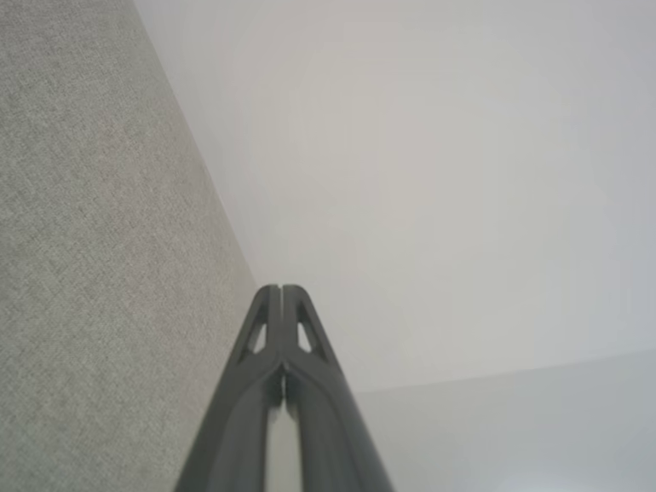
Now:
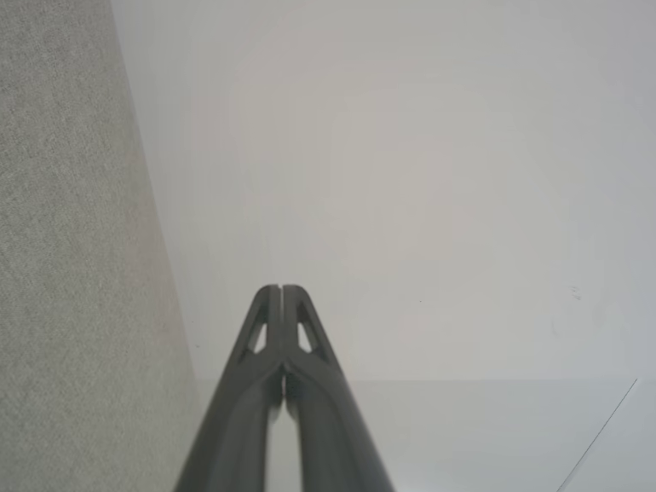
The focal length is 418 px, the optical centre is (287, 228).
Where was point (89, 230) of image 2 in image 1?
[188, 277]
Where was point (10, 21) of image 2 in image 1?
[97, 124]
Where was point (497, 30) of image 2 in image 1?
out of view
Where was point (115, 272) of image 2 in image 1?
[216, 310]
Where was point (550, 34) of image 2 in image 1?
out of view
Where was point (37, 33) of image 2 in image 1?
[118, 126]
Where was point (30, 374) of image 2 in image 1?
[163, 407]
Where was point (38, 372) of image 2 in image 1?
[170, 404]
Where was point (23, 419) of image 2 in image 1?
[165, 446]
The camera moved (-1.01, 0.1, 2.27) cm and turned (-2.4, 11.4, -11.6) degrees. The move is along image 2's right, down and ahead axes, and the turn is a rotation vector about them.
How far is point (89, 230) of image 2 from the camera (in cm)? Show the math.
Same point in image 1: (188, 277)
Lens distortion: small
With the camera's turn undone = (188, 277) rotated by (2.4, -11.4, 11.6) degrees = (89, 231)
Parallax in y = 231 - 230 = 1 px, too small to triangulate
Estimated depth: about 25.9 cm
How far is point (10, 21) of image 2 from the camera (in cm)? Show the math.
Same point in image 1: (97, 124)
Lens distortion: too large to triangulate
Estimated depth: about 18.9 cm
